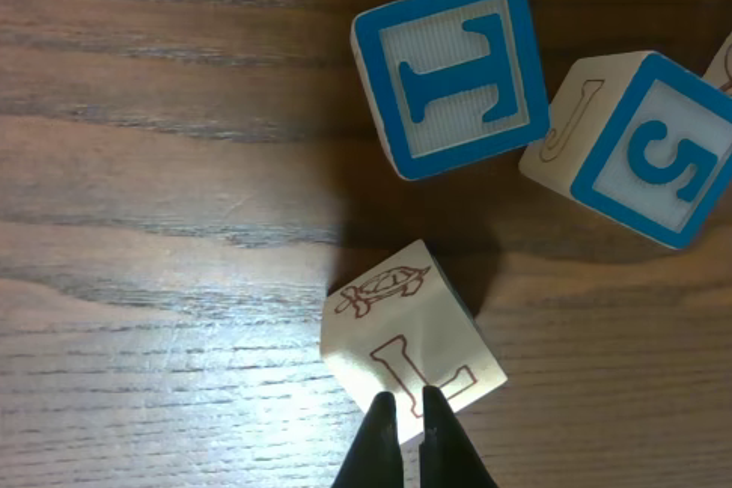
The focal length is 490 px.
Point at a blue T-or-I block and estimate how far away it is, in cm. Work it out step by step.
Position in the image: (446, 45)
Opposite edges: (369, 102), (536, 50)
Apparent size = sqrt((536 - 369)^2 + (102 - 50)^2) = 175 px
Actual size: about 3.1 cm
Distance from the camera = focal length * actual size / apparent size = 490 * 3.1 / 175 = 8.7 cm
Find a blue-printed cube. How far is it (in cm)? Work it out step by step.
Position in the image: (639, 154)
Opposite edges: (557, 95), (726, 186)
Apparent size = sqrt((726 - 557)^2 + (186 - 95)^2) = 192 px
Actual size: about 4.0 cm
Distance from the camera = focal length * actual size / apparent size = 490 * 4.0 / 192 = 10.2 cm
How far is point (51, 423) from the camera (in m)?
0.133
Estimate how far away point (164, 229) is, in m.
0.120
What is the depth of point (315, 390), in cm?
13.8
